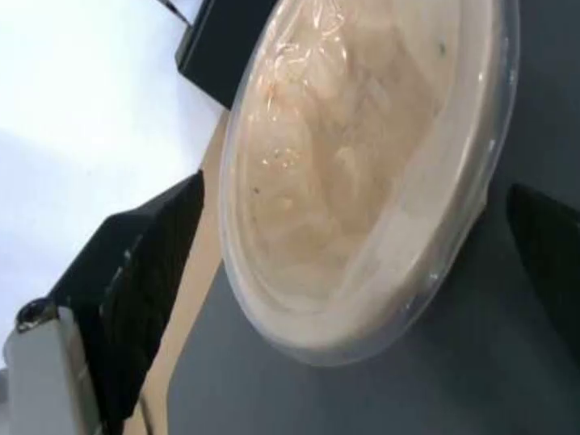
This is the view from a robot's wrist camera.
**Question:** quick q: the point at (126, 168) farther from cam than the point at (269, 363)?
**Answer:** yes

**Question:** Looking at this photo, what's the depth of the point at (110, 72)?
**Answer:** The camera is 577 mm from the point at (110, 72).

**Question:** For this image, is the point at (182, 349) less than 900 mm away from the camera?
**Answer:** yes

**Question:** Depth estimate for the point at (122, 141), please.
**Answer:** Somewhere near 606 mm.

